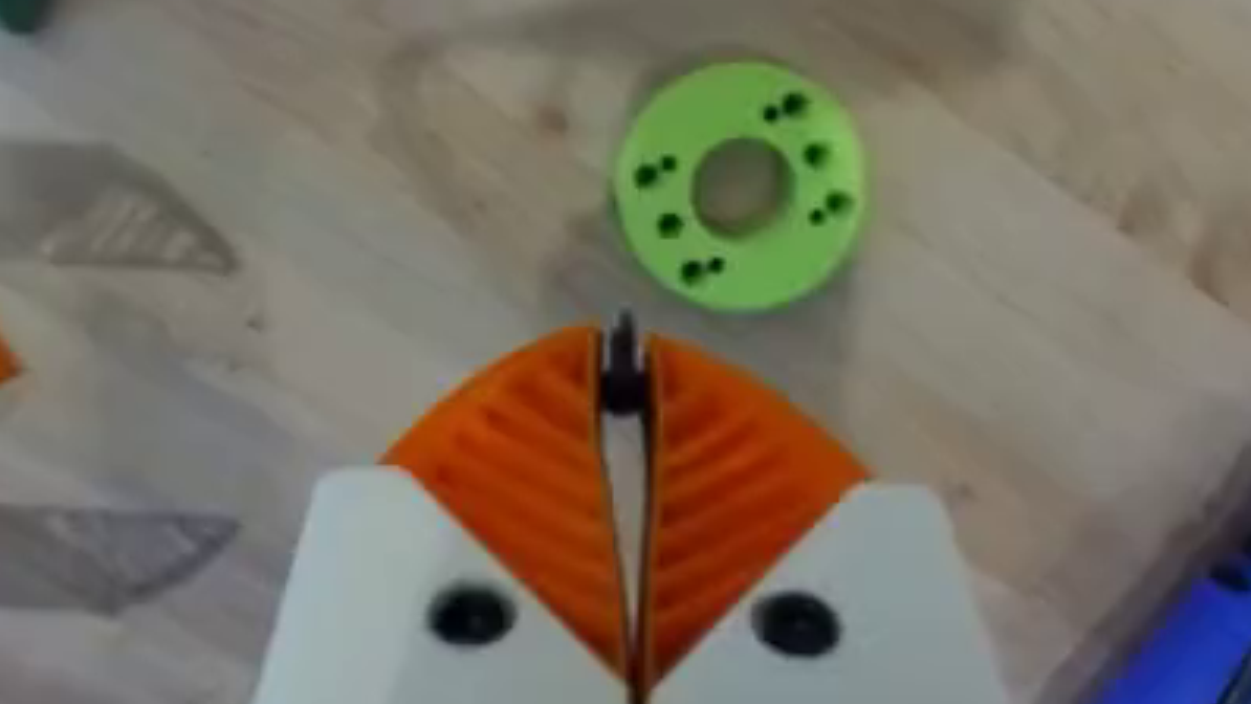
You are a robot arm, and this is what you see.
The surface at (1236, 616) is three centimetres above the tabletop.
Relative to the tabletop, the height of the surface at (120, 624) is zero centimetres.
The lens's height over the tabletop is forty-two centimetres.
